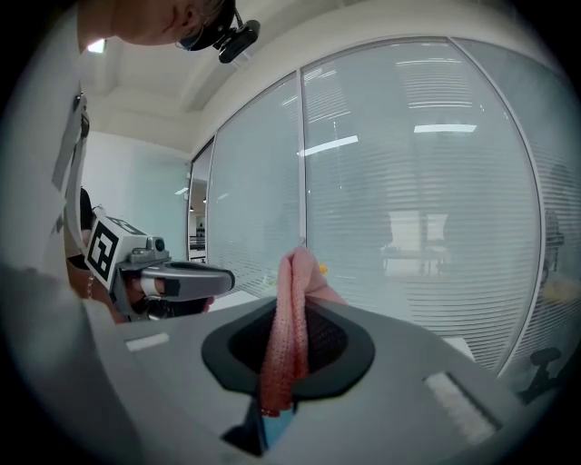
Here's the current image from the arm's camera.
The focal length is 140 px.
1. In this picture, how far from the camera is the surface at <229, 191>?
The depth is 107.5 cm.
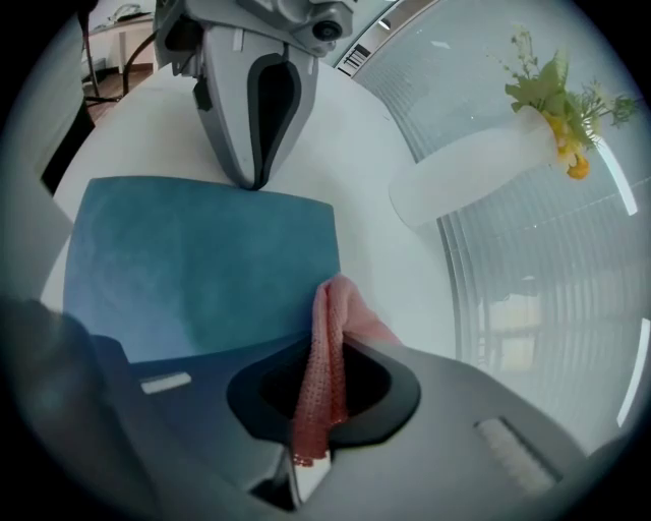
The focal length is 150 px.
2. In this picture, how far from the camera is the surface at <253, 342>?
The depth is 9.0 cm.
